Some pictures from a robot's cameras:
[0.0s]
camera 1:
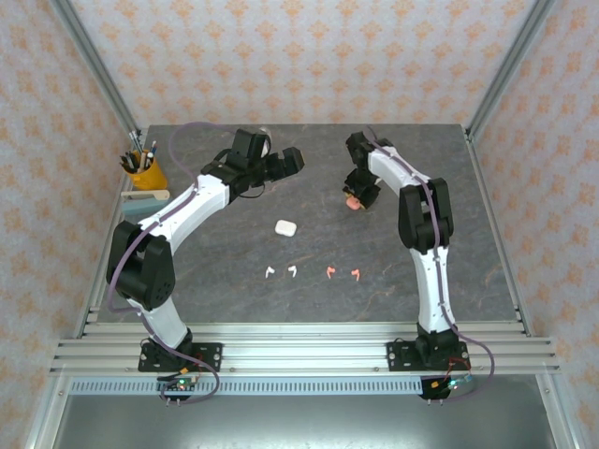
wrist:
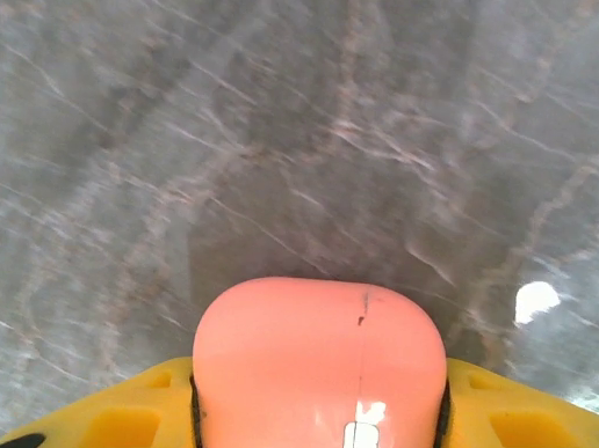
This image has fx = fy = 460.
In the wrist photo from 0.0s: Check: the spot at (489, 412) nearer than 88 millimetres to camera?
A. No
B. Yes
B. Yes
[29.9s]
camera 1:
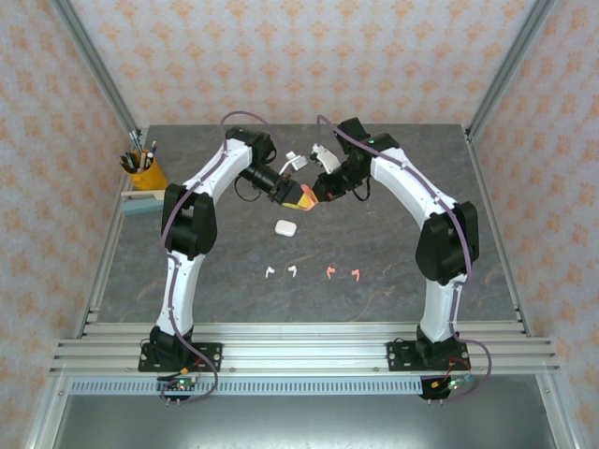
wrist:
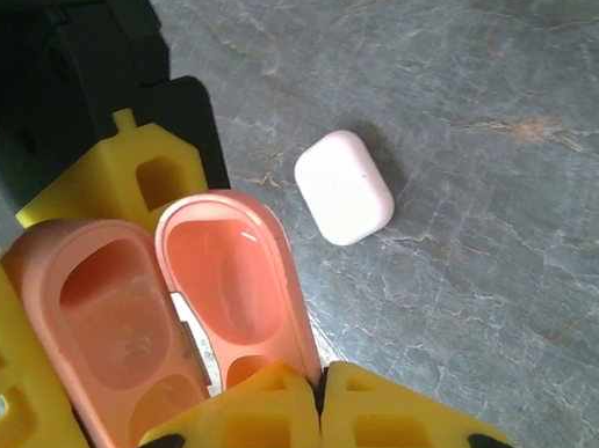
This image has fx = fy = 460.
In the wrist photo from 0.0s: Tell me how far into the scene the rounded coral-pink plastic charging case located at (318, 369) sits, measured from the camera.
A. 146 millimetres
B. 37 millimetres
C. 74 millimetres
C. 74 millimetres
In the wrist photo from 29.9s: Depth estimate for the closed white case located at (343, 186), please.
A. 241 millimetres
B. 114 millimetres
A. 241 millimetres
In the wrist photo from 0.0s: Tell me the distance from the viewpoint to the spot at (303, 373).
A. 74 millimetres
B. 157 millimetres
A. 74 millimetres
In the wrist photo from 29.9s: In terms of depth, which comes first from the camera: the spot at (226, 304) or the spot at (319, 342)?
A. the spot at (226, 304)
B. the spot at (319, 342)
A. the spot at (226, 304)
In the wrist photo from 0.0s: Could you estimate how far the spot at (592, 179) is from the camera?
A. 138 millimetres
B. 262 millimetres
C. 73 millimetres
C. 73 millimetres
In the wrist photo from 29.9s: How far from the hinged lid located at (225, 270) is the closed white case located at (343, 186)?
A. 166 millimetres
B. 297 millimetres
A. 166 millimetres
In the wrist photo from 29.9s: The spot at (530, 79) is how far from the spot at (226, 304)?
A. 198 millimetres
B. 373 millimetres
A. 198 millimetres
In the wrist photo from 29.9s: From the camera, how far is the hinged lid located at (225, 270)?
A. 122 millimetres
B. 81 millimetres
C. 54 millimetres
B. 81 millimetres
